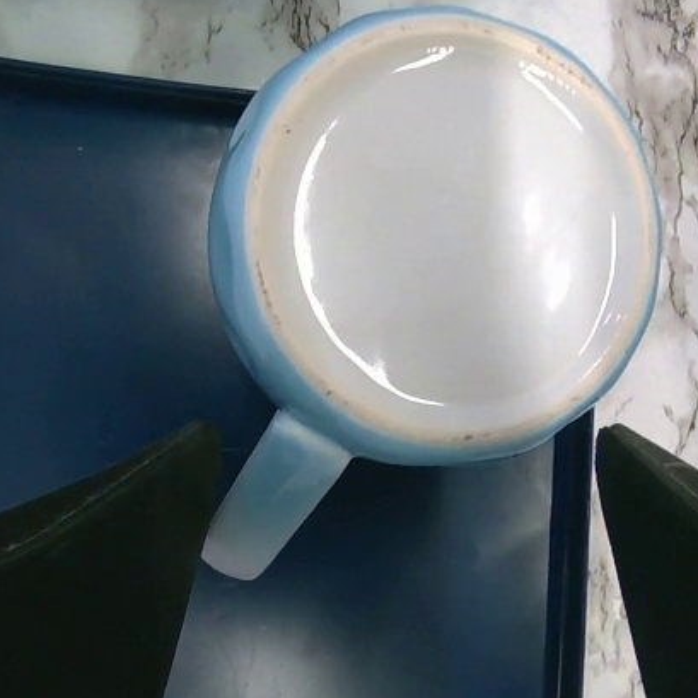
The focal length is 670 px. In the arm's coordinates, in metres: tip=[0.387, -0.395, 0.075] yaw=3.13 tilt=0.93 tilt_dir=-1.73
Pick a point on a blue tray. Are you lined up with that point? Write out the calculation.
Blue tray: at (413, 628)
Going straight down, the gripper lands at: (406, 440)
Gap right in the image ~ 0.011 m
Gap up in the image ~ -0.062 m
Image right, in the arm's axes = (cos(yaw), sin(yaw)) = (cos(3.13), sin(3.13)) = (-1.000, 0.012)
Image up, in the arm's axes = (-sin(yaw), cos(yaw)) = (-0.012, -1.000)
Move = gap right * image right + gap up * image up = 0.011 * (-1.000, 0.012) + (-0.062) * (-0.012, -1.000) = (-0.010, 0.062) m
Target = tip + move = (0.387, -0.395) + (-0.010, 0.062) = (0.377, -0.333) m
Distance to move = sqrt((-0.010)**2 + 0.062**2) = 0.063 m
Lined up (within 0.02 m)? 0.063 >= 0.02, so no
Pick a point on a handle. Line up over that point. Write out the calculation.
Handle: at (290, 468)
Going straight down, the gripper lands at: (406, 440)
Gap right in the image ~ -0.024 m
Gap up in the image ~ -0.002 m
Image right, in the arm's axes = (cos(yaw), sin(yaw)) = (cos(3.13), sin(3.13)) = (-1.000, 0.012)
Image up, in the arm's axes = (-sin(yaw), cos(yaw)) = (-0.012, -1.000)
Move = gap right * image right + gap up * image up = -0.024 * (-1.000, 0.012) + (-0.002) * (-0.012, -1.000) = (0.024, 0.002) m
Target = tip + move = (0.387, -0.395) + (0.024, 0.002) = (0.411, -0.393) m
Distance to move = sqrt(0.024**2 + 0.002**2) = 0.024 m
Lined up before moving (within 0.02 m)? 0.024 >= 0.02, so no
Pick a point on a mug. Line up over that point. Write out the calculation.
Mug: at (436, 229)
Going straight down, the gripper lands at: (406, 440)
Gap right in the image ~ 0.000 m
Gap up in the image ~ 0.038 m
Image right, in the arm's axes = (cos(yaw), sin(yaw)) = (cos(3.13), sin(3.13)) = (-1.000, 0.012)
Image up, in the arm's axes = (-sin(yaw), cos(yaw)) = (-0.012, -1.000)
Move = gap right * image right + gap up * image up = 0.000 * (-1.000, 0.012) + 0.038 * (-0.012, -1.000) = (0.000, -0.038) m
Target = tip + move = (0.387, -0.395) + (0.000, -0.038) = (0.387, -0.433) m
Distance to move = sqrt(0.000**2 + (-0.038)**2) = 0.038 m
Lined up before moving (within 0.02 m)? 0.038 >= 0.02, so no
